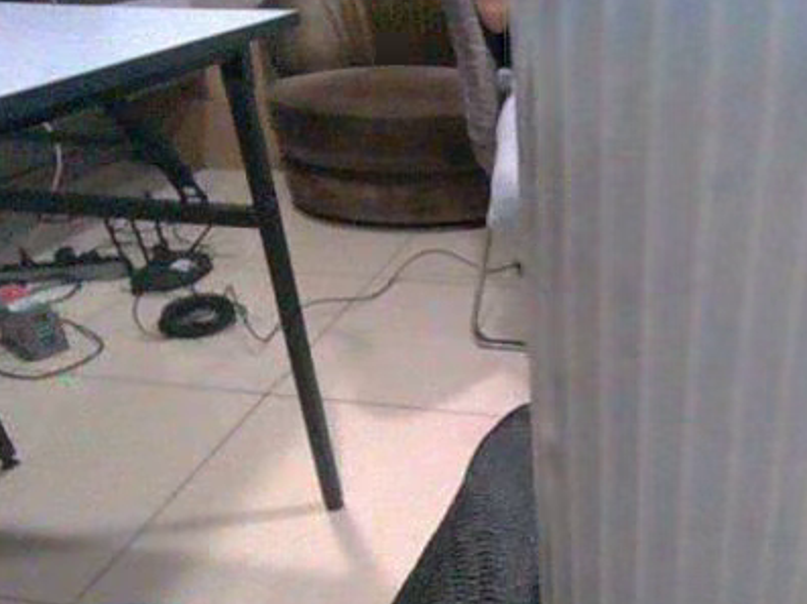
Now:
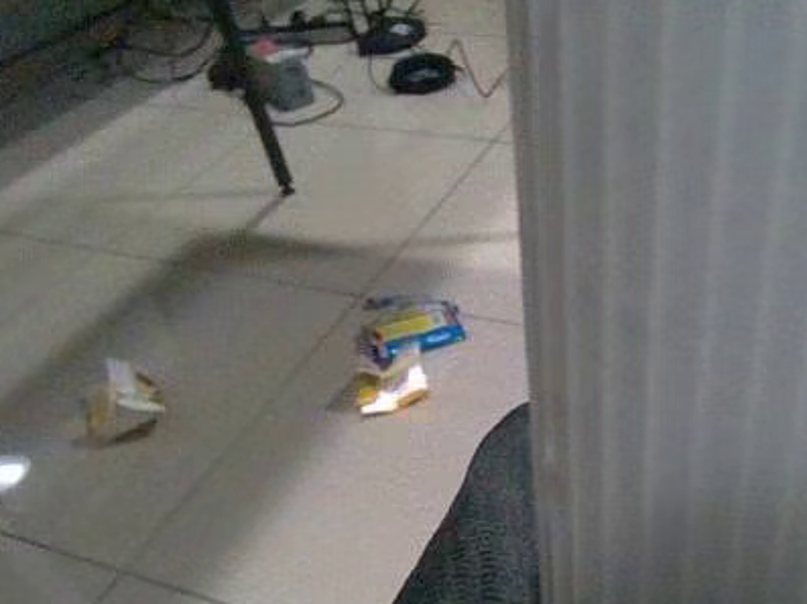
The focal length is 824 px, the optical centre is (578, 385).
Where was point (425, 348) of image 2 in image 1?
out of view
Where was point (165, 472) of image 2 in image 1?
out of view
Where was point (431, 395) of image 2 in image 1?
out of view
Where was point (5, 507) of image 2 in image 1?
out of view
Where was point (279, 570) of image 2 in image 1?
out of view
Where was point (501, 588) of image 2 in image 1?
on the gripper
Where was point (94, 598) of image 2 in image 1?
out of view
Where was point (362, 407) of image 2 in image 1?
out of view
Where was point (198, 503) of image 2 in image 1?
out of view
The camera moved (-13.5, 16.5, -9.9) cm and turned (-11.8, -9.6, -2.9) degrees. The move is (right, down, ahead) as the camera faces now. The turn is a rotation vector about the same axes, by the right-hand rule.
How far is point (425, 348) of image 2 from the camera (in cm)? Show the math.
Match in image 1: out of view, so can't triangulate
Depth by eye ≈ 116.0 cm
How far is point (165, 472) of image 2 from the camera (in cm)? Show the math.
Match in image 1: out of view, so can't triangulate
Depth by eye ≈ 103.3 cm
